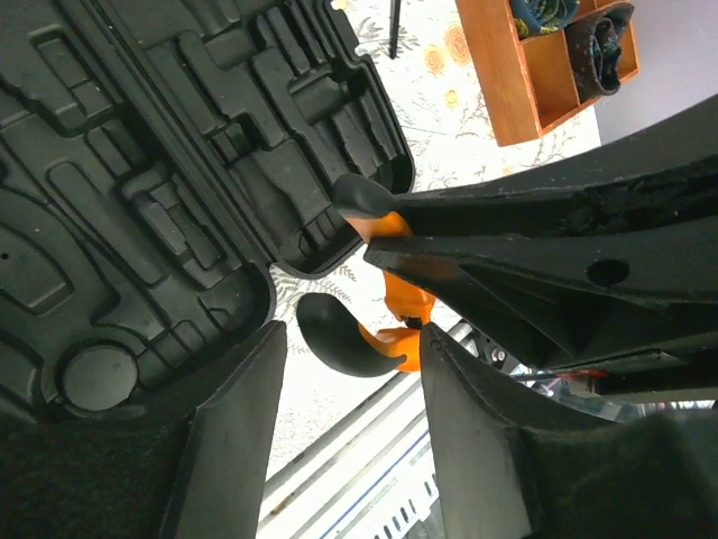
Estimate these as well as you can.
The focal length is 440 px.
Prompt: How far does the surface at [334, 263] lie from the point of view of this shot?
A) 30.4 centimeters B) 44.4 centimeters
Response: A

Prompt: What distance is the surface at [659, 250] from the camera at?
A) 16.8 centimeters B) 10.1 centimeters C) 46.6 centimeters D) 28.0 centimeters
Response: B

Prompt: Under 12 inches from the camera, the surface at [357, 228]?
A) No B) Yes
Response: B

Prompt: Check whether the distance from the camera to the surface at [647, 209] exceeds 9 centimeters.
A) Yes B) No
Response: A

